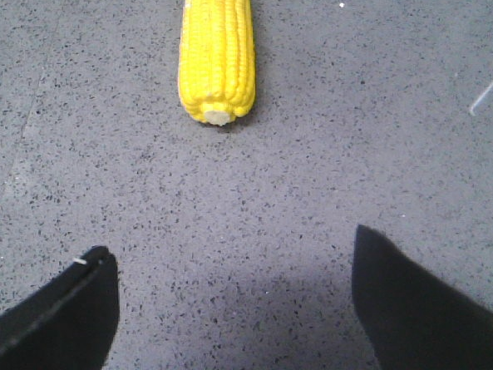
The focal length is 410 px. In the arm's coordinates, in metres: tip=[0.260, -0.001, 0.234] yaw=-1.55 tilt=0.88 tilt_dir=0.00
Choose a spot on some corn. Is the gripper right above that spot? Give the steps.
Corn: at (217, 51)
Where the gripper would land: (235, 333)
Offset right in the image ~ -0.010 m
Offset up in the image ~ 0.158 m
Image right, in the arm's axes = (cos(yaw), sin(yaw)) = (cos(-1.55), sin(-1.55)) = (0.021, -1.000)
Image up, in the arm's axes = (-sin(yaw), cos(yaw)) = (1.000, 0.021)
Move = offset right * image right + offset up * image up = -0.010 * (0.021, -1.000) + 0.158 * (1.000, 0.021) = (0.158, 0.013) m
Target = tip + move = (0.260, -0.001) + (0.158, 0.013) = (0.418, 0.012) m
Length of the move = sqrt(0.158**2 + 0.013**2) = 0.159 m
Lined up (within 0.02 m)? 0.159 >= 0.02, so no
